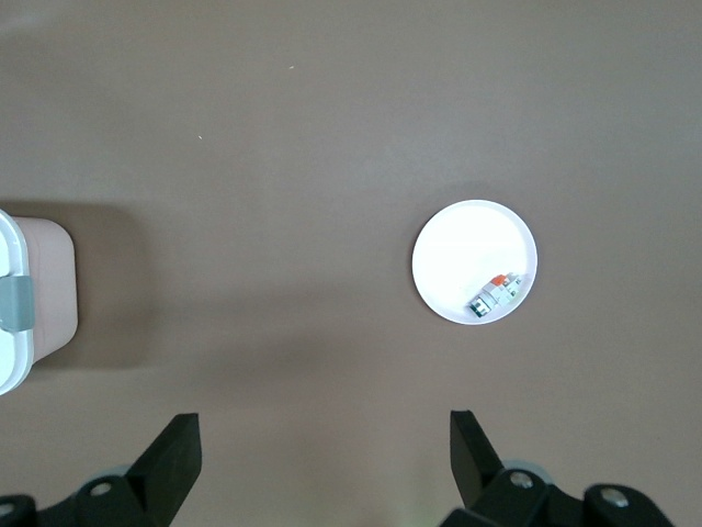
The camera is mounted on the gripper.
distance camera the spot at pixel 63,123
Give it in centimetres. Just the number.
61.9
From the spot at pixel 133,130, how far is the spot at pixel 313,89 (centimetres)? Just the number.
27.2
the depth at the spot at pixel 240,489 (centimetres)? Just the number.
68.2
